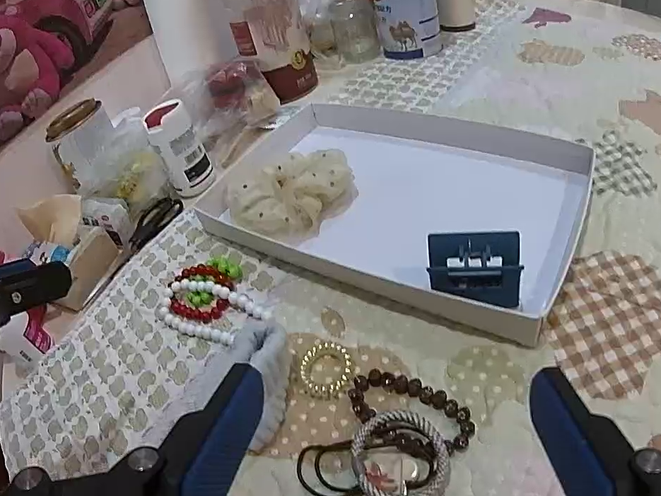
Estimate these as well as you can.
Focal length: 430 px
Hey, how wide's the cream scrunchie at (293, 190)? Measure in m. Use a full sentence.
The cream scrunchie at (293, 190) is approximately 0.116 m in width.
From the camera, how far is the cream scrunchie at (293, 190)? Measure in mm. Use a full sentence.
Along the camera's viewing axis, the cream scrunchie at (293, 190) is 377 mm out.
